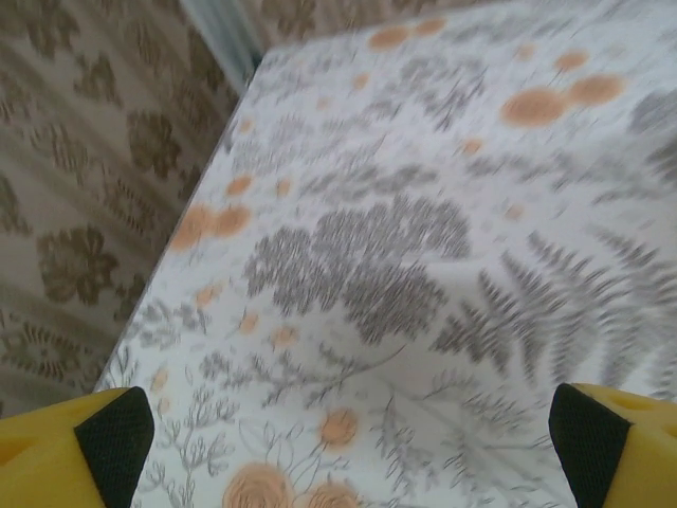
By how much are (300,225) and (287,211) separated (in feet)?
0.07

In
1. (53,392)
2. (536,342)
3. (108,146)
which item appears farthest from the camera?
(108,146)

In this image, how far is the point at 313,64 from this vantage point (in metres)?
0.42

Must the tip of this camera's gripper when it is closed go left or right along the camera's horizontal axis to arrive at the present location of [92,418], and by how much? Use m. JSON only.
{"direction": "left", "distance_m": 0.048}

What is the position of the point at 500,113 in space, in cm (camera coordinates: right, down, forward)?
(11.6, -10.3, 30.0)

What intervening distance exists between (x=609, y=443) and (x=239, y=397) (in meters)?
0.21

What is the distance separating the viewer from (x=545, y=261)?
22.7 cm

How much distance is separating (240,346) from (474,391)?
0.470ft

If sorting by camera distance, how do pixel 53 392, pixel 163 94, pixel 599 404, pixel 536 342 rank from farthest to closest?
pixel 163 94, pixel 53 392, pixel 536 342, pixel 599 404

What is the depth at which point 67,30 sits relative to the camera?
32.4 centimetres

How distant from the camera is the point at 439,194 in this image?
27.8 cm

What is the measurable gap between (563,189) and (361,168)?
0.14 meters

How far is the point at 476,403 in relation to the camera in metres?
0.20

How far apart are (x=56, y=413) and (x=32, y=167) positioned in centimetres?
29.9

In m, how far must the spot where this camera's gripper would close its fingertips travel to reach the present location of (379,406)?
0.13

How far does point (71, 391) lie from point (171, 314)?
0.12 m

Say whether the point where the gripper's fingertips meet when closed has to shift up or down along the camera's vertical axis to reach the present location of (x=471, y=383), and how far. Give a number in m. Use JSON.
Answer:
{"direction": "down", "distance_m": 0.030}

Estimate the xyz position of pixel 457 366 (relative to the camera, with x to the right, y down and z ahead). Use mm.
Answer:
(59, 58, 212)

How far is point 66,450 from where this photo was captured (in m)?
0.07

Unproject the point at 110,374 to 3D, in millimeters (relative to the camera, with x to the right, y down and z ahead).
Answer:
(-161, 83, 283)

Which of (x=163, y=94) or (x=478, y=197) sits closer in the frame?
(x=478, y=197)

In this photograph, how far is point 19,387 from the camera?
0.29 m

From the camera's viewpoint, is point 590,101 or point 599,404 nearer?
point 599,404

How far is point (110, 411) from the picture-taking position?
8.0cm

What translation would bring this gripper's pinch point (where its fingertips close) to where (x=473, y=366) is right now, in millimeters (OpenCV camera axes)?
(65, 23, 116)

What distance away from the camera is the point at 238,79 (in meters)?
0.52
